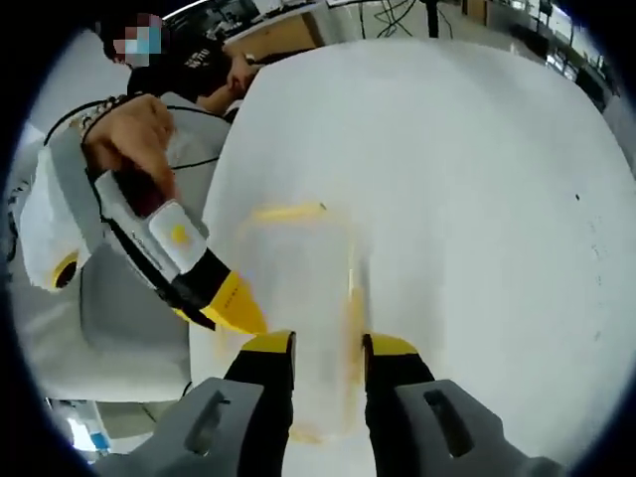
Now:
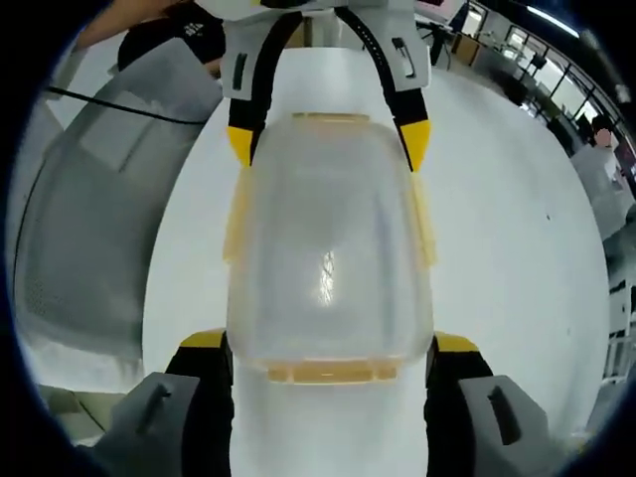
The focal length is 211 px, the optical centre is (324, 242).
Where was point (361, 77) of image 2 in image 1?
[350, 75]
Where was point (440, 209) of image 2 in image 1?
[428, 211]
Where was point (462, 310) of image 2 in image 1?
[449, 320]
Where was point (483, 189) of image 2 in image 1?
[487, 176]
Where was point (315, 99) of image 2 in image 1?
[304, 116]
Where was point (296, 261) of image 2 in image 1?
[290, 278]
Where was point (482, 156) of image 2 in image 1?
[488, 135]
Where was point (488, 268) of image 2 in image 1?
[487, 272]
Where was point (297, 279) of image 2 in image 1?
[292, 293]
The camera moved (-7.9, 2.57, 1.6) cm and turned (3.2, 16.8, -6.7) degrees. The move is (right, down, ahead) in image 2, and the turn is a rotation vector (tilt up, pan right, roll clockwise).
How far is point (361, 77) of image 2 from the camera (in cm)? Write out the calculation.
Match in image 1: (350, 75)
Lens distortion: too large to triangulate
Estimated depth ≈ 30.7 cm
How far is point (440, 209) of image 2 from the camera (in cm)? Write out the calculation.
Match in image 1: (428, 211)
Lens distortion: too large to triangulate
Estimated depth ≈ 20.3 cm
